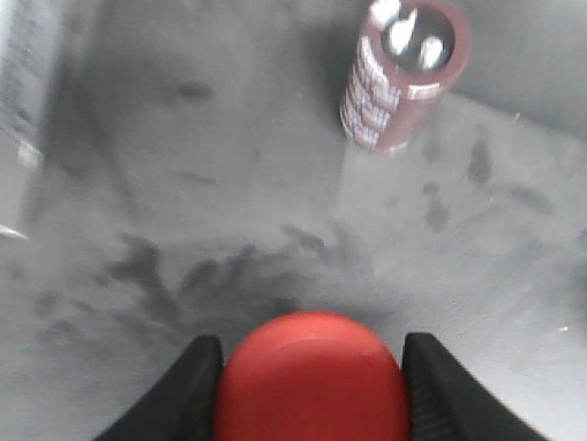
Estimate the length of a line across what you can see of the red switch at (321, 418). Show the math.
Actual size ≈ 3.3 cm
Opposite edges: (215, 418), (408, 418)
Size in the image = 408 - 215 = 193 px
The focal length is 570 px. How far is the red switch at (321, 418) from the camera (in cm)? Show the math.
Distance = focal length * actual size / size in the image = 570 * 3.3 / 193 = 9.7 cm
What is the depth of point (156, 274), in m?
0.210
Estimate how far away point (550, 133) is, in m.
0.233
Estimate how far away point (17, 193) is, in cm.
19.2
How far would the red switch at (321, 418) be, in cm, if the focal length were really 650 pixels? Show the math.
Distance = focal length * actual size / size in the image = 650 * 3.3 / 193 = 11.1 cm
